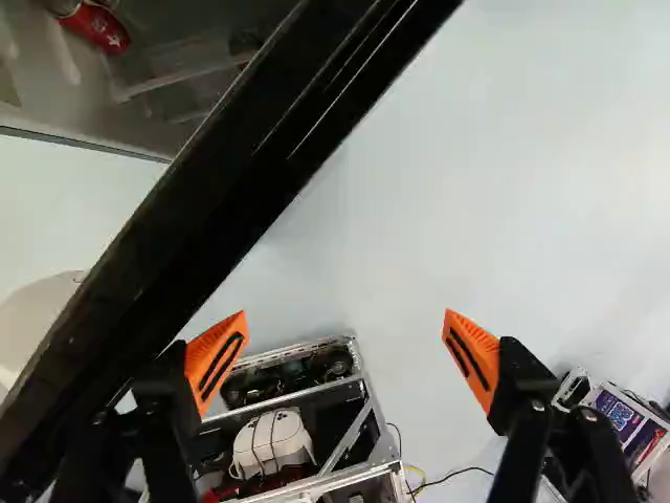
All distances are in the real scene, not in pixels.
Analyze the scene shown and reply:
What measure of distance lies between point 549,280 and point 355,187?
3.122 ft

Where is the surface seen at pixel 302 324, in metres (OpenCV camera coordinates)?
(-0.168, 0.243, 0.977)

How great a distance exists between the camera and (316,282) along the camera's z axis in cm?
94.2

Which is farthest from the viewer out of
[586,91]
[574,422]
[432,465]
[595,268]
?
[432,465]

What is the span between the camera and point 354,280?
96.1cm

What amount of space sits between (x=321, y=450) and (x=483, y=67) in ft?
4.10

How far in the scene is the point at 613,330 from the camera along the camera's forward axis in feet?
4.08

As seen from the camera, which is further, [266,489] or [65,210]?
[65,210]

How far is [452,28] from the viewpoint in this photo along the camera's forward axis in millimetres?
789

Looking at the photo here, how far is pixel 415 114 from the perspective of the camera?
0.84 metres

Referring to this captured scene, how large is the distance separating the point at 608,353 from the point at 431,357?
1025 millimetres

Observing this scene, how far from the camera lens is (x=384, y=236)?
3.062 ft

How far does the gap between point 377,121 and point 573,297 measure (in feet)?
3.85

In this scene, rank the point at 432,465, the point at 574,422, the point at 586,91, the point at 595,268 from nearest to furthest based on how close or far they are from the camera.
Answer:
1. the point at 574,422
2. the point at 586,91
3. the point at 595,268
4. the point at 432,465

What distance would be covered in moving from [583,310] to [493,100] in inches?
41.42

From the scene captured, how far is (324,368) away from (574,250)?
1.17 meters

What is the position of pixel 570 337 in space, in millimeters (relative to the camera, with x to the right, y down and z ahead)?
(1097, 370, 1201)

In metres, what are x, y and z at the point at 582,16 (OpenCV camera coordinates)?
(0.840, -0.870, 0.824)

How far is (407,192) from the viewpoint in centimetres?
90.4

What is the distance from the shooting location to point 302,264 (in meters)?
0.92

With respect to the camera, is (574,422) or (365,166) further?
(365,166)

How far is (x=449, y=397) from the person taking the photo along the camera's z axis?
1.18 metres

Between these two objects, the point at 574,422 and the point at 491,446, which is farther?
the point at 491,446
